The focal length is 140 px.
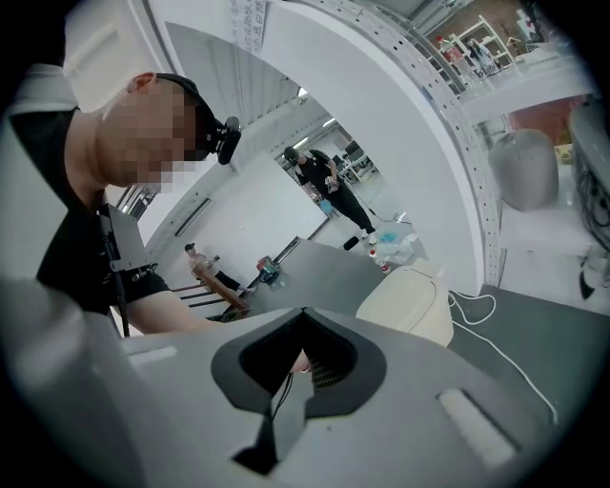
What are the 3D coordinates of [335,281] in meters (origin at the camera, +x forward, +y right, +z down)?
(1.403, 0.307, 0.429)

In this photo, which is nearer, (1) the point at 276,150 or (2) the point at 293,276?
(2) the point at 293,276

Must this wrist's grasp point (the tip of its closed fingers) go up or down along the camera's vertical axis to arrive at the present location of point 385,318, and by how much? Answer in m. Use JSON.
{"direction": "down", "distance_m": 0.186}

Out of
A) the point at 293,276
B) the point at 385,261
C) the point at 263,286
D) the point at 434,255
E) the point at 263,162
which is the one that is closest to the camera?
the point at 434,255

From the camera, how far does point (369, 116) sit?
30.9 cm

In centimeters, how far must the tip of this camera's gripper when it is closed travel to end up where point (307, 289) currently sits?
168.5

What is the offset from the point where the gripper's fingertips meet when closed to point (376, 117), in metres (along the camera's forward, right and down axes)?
(0.190, 0.199, -0.380)

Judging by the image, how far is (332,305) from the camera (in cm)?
117.4

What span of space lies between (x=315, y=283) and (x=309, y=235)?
2619mm

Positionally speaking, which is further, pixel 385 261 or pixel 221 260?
pixel 221 260

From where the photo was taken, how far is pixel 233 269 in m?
3.662

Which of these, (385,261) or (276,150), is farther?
(276,150)

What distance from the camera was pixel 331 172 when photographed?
71.32 inches

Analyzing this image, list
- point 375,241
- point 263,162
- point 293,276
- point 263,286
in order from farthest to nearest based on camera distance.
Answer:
point 263,162, point 263,286, point 293,276, point 375,241

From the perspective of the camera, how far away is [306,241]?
321.3cm

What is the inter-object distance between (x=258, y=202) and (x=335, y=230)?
2.147 meters

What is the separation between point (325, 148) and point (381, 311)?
577.0cm

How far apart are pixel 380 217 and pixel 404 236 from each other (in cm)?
85.7

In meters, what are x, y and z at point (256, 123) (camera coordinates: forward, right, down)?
(2.526, -1.042, -2.487)

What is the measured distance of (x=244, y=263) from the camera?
374.0cm

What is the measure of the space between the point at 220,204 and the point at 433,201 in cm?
415.8

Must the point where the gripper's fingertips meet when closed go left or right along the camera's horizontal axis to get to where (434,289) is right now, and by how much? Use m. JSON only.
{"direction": "right", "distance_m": 0.377}

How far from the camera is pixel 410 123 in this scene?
24.7cm

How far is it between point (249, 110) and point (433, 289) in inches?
135.47

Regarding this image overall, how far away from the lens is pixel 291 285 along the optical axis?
214.6 cm

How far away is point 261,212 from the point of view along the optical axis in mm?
3776

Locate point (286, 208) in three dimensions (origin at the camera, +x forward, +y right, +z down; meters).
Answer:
(3.955, -0.530, -0.863)
